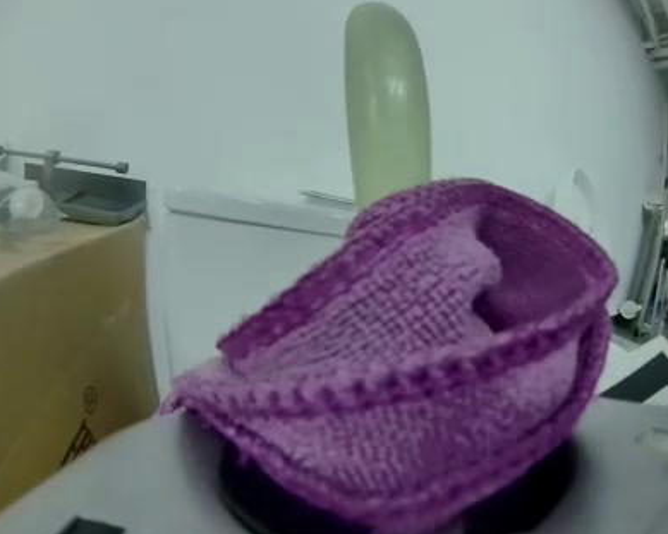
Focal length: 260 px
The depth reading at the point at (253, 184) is 45.6 cm.
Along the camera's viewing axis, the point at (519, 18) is 45.9 cm out.
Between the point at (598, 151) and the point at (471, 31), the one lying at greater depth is the point at (598, 151).
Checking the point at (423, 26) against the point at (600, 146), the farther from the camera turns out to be the point at (600, 146).
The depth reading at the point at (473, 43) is 46.0 cm.
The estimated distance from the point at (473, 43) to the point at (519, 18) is 29.6 cm.
